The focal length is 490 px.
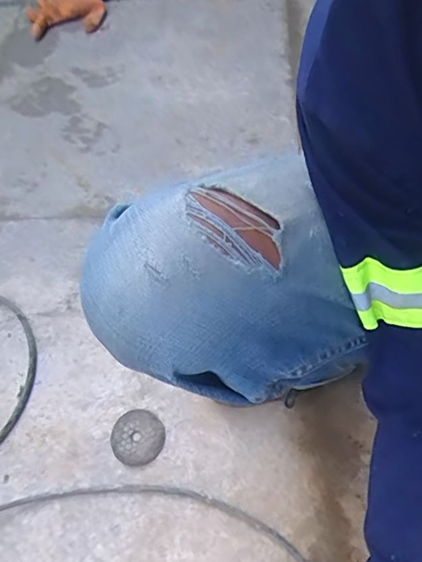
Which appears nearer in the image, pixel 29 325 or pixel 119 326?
pixel 119 326

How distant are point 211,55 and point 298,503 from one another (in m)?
0.82

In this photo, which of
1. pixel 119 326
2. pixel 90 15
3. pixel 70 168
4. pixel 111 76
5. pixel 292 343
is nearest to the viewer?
pixel 119 326

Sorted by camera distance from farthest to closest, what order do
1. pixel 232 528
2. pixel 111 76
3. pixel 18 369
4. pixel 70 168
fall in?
pixel 111 76 > pixel 70 168 > pixel 18 369 > pixel 232 528

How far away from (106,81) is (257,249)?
82.4cm

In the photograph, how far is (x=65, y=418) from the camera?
0.67 m

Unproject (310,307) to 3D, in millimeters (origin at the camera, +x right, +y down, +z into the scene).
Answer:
(60, 16, 297)

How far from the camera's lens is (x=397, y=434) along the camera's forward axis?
1.268 ft

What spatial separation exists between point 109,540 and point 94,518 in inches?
1.25

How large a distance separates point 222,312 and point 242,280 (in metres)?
0.02

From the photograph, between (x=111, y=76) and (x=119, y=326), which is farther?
(x=111, y=76)

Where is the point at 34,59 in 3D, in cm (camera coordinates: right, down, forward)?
(-35.9, -45.2, 100.5)

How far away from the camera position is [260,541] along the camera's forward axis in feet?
1.91

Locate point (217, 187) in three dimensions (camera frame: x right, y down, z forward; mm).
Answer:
(4, -54, 285)

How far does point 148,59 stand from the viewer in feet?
3.27

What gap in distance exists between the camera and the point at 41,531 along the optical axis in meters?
0.60

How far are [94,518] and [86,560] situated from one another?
46mm

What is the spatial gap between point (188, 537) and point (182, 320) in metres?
0.45

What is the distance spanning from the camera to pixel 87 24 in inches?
41.91

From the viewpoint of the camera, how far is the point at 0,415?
67.5 cm

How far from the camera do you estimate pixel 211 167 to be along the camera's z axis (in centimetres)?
87.3

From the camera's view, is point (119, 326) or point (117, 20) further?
point (117, 20)

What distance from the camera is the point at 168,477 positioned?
62.4cm
